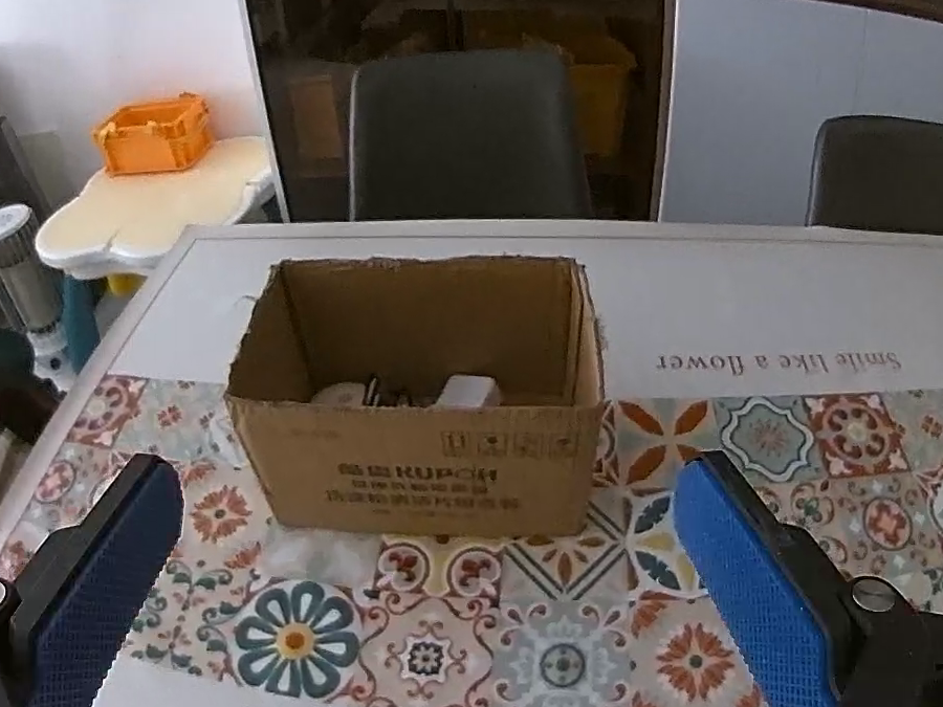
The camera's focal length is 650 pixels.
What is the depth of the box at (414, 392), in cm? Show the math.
Real size ≈ 20.3 cm
Opposite edges: (414, 260), (414, 533)
Apparent size = 533 - 260 = 273 px
Depth = focal length × real size / apparent size = 650 × 20.3 / 273 = 48.3 cm
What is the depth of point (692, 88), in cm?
108.3
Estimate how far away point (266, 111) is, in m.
1.35
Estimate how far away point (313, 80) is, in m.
1.38
